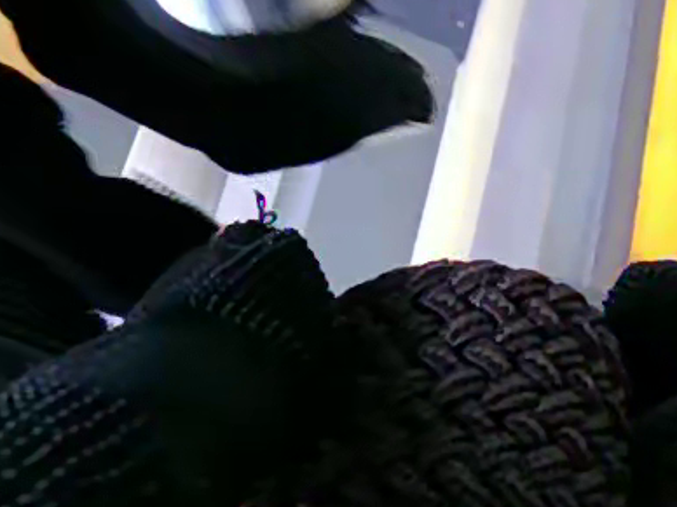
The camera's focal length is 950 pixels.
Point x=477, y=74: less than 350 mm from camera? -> no
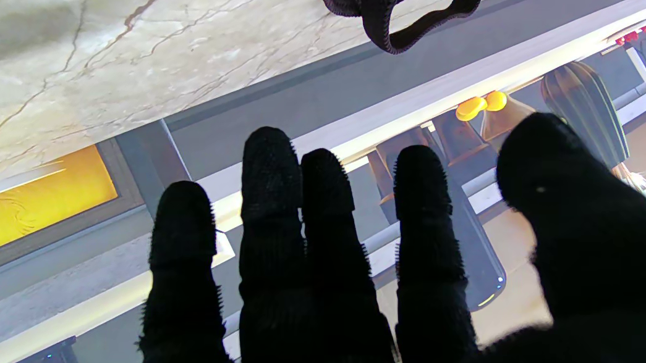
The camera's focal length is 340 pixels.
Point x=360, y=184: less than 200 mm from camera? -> no
